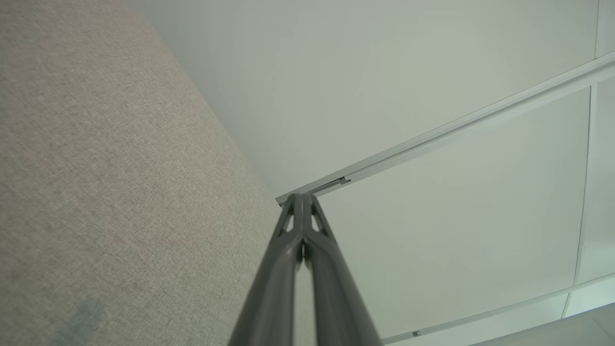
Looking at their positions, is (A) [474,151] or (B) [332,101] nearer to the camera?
(B) [332,101]

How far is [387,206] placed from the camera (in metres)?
0.850

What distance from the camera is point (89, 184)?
159 millimetres

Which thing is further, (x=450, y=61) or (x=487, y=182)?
(x=487, y=182)

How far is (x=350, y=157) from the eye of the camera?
74.4 centimetres

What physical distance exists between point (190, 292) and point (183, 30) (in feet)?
2.046

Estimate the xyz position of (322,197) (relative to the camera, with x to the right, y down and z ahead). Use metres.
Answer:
(0.051, 0.047, 0.826)

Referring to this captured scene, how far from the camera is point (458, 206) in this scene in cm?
85.3

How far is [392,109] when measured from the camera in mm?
671

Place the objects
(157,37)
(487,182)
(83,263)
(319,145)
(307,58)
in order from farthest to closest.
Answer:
(487,182) → (319,145) → (307,58) → (157,37) → (83,263)

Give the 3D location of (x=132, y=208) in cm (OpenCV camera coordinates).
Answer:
(-13.8, 1.9, 18.1)

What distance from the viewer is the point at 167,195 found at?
21.8 centimetres

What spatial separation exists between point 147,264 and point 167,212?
0.165 ft

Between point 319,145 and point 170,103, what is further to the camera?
point 319,145

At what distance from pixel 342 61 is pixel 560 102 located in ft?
2.230

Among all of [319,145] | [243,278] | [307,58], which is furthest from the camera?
[319,145]

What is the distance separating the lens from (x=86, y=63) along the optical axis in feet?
0.642

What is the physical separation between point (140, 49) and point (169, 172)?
6.85 inches

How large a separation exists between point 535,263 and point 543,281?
0.547 ft

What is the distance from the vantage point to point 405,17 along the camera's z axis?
1.821 ft

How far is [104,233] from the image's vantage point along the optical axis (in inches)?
6.13

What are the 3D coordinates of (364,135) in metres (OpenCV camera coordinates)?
(0.171, -0.147, 0.708)

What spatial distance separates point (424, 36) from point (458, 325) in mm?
1374
